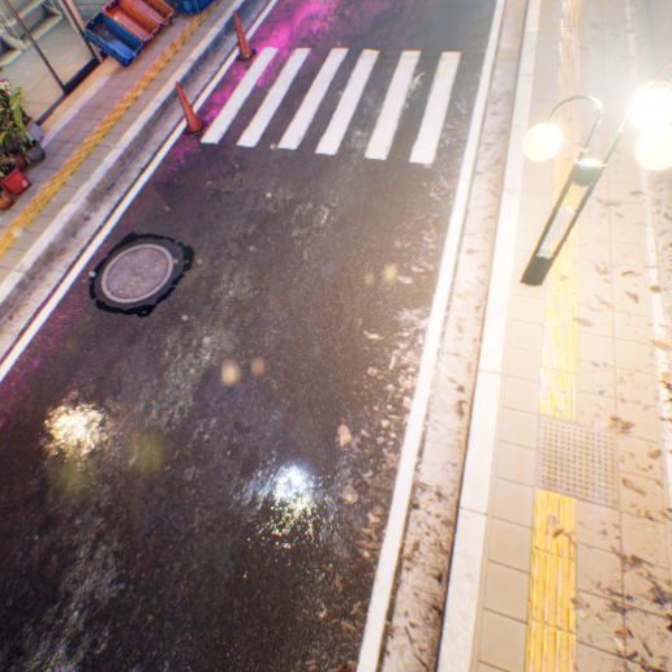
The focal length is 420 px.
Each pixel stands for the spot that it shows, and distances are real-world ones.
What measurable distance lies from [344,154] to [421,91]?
2054mm

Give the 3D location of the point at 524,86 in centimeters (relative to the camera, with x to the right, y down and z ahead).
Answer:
(305, -407, 671)

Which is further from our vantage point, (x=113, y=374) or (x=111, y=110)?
(x=111, y=110)

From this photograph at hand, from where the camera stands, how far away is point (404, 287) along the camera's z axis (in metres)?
5.30

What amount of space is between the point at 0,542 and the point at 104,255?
3.79 meters

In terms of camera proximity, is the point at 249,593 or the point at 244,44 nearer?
the point at 249,593

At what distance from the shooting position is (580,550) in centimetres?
362

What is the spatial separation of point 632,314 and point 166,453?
5.26 meters

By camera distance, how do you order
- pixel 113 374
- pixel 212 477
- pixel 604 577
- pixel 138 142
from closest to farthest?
pixel 604 577 < pixel 212 477 < pixel 113 374 < pixel 138 142

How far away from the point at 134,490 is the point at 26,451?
1488mm

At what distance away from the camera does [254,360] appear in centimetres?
499

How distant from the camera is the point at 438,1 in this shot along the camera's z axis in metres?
8.80

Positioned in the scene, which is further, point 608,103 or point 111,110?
point 111,110

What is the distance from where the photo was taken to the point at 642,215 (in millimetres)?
5219

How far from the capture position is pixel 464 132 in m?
6.63

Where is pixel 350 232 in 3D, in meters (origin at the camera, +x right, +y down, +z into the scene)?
(0.20, -1.47, 5.83)

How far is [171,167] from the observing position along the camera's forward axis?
695 cm

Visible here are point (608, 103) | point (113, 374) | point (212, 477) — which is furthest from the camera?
point (608, 103)

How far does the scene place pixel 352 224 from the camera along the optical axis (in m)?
5.90

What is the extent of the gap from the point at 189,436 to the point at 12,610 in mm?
2157

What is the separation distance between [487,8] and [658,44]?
352 cm

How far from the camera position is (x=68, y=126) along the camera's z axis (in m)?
7.52

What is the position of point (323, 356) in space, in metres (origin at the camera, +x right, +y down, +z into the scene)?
(-0.16, 0.23, 4.93)
